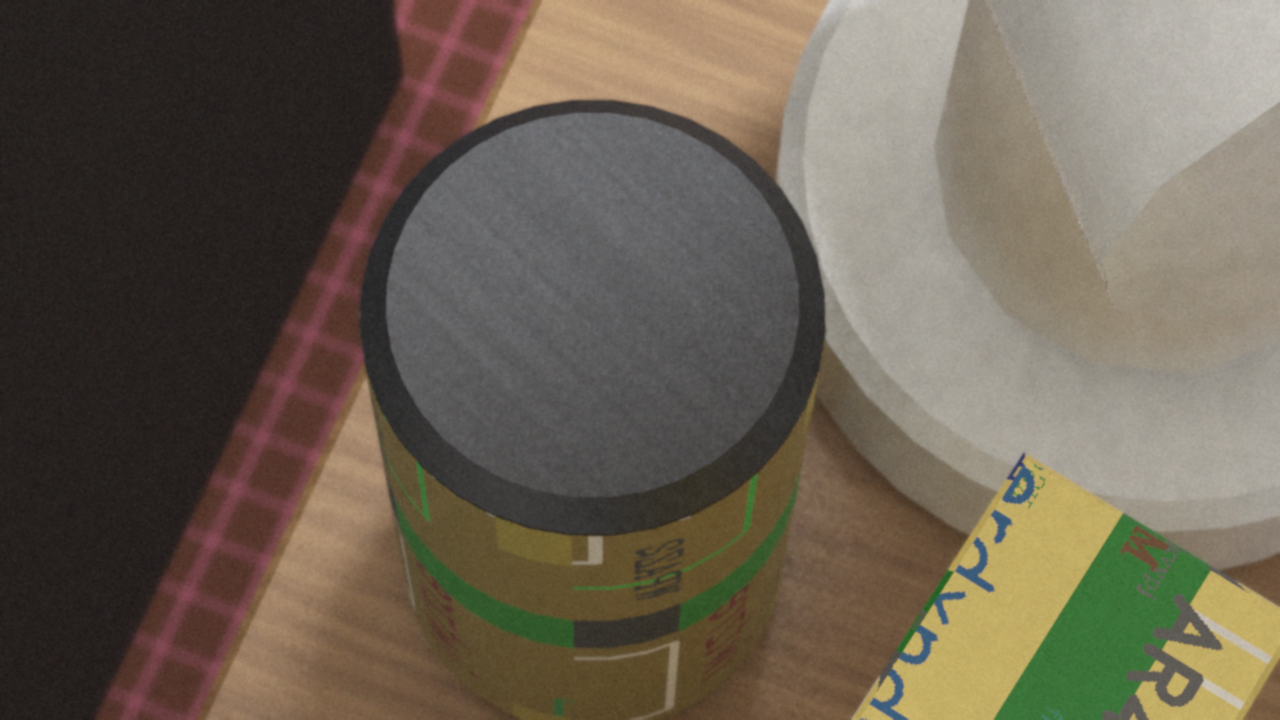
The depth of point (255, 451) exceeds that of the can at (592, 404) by 96.6 cm.
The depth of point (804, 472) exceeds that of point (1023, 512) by 20.1 cm.
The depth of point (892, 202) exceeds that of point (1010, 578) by 18.4 cm.
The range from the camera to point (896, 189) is 56.2 cm.
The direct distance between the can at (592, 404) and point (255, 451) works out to 98.0 cm.
